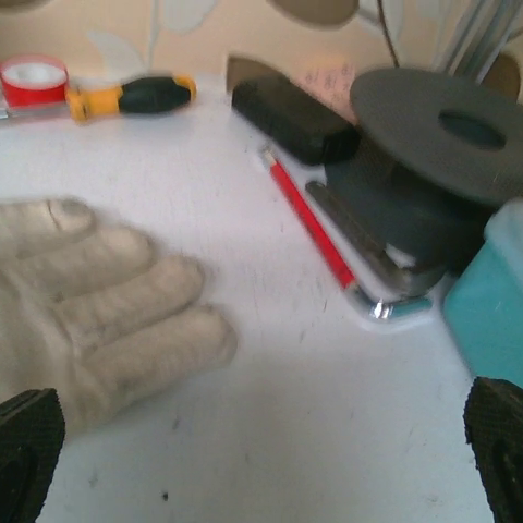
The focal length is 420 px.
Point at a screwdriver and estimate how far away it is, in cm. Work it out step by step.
Pixel: (149, 95)
Edges: (75, 87), (78, 121)
Span in pixels = √((78 − 75)² + (121 − 87)²) = 34 px
True span ≈ 2.6 cm
Depth = focal length × true span ÷ span in pixels = 420 × 2.6 ÷ 34 = 32.1 cm
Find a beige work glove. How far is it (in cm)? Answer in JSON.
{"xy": [33, 294], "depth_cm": 18.7}
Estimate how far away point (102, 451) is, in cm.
18.3
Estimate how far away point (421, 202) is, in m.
0.344
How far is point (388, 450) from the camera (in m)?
0.208
